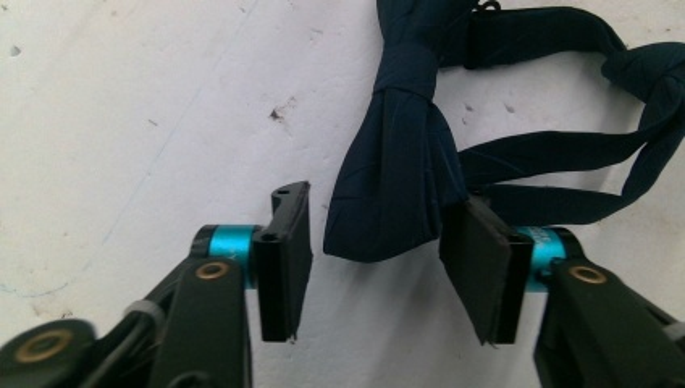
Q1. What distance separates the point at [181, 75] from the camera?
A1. 158 millimetres

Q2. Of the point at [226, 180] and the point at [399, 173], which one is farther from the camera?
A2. the point at [226, 180]

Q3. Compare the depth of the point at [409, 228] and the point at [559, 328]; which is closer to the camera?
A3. the point at [559, 328]

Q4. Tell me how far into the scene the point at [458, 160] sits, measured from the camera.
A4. 86 millimetres

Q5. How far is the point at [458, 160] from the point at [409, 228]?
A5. 21 millimetres

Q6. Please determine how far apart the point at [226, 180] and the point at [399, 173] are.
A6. 76 millimetres

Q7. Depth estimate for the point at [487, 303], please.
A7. 74 millimetres

